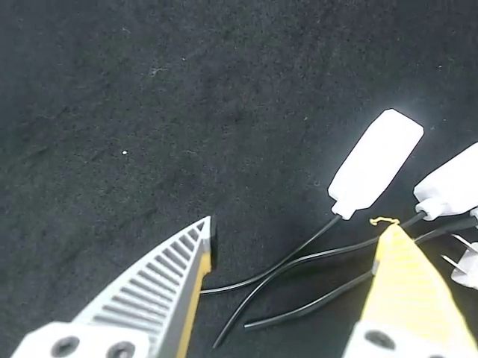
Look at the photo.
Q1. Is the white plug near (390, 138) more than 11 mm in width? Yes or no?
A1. Yes

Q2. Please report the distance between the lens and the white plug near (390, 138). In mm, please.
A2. 166 mm

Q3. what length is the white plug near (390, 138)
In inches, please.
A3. 2.3 in

